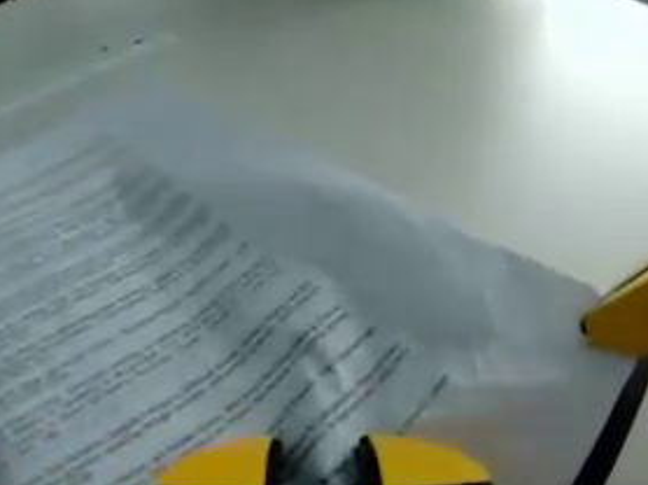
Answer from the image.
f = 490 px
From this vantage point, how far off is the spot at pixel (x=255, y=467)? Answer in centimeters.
9.6 centimeters
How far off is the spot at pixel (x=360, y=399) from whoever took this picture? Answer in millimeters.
132 millimeters
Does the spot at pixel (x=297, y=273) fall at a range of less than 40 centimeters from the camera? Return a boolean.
true
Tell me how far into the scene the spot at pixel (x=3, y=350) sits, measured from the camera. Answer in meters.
0.141 meters
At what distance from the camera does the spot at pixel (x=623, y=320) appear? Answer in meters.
0.109 meters
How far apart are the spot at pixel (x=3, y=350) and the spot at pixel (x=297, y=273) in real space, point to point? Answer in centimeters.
10.9 centimeters
